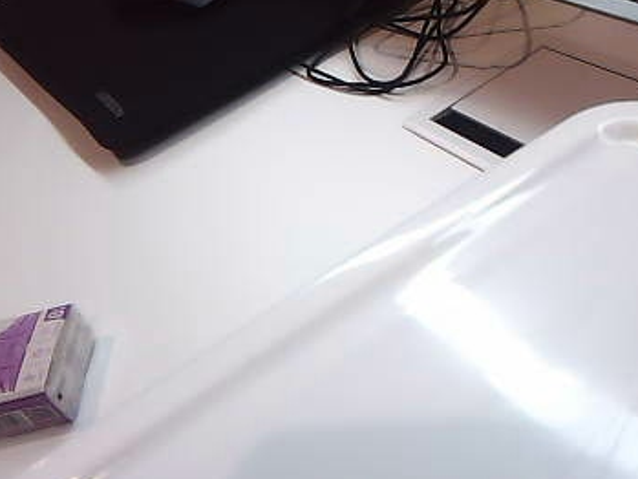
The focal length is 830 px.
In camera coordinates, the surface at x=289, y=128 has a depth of 0.527 meters.
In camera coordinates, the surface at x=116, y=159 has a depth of 0.560 meters.
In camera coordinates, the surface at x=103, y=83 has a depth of 0.597 meters.
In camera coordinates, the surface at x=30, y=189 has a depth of 0.562 meters.
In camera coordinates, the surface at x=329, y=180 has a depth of 0.473 meters.
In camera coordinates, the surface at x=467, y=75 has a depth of 0.515 meters.
